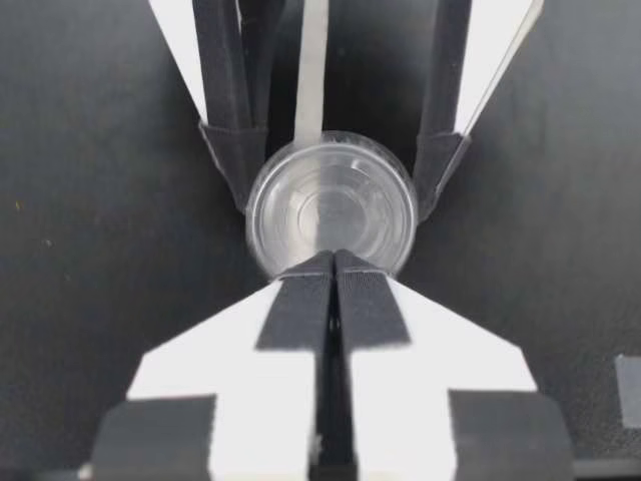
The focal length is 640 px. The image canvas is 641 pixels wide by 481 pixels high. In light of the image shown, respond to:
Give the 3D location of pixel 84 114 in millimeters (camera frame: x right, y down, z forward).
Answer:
(-83, -40, 208)

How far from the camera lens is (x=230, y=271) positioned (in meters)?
0.192

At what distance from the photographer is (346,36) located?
0.227 meters

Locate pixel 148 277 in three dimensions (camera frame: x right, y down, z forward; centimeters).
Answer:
(-5.7, 1.2, 19.0)

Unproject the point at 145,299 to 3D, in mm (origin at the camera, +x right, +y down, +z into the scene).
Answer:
(-57, 18, 187)

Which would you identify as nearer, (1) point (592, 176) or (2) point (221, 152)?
(2) point (221, 152)

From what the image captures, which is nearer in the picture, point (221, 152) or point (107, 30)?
point (221, 152)

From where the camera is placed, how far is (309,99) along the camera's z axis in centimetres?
21.6

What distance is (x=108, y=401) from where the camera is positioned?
0.176 meters

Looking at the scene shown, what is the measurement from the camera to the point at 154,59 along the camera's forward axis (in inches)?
8.55

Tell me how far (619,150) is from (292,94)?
0.113 metres

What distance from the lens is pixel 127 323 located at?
18.4cm

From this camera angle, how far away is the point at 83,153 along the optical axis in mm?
203

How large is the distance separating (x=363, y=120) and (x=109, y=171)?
0.274ft

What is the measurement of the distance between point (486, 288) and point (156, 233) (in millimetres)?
102

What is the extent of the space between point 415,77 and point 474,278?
7.4cm

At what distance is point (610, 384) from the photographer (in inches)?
7.43

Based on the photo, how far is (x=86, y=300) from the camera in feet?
0.609

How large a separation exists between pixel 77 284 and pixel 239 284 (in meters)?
0.047

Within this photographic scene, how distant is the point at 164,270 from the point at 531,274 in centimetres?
11.2
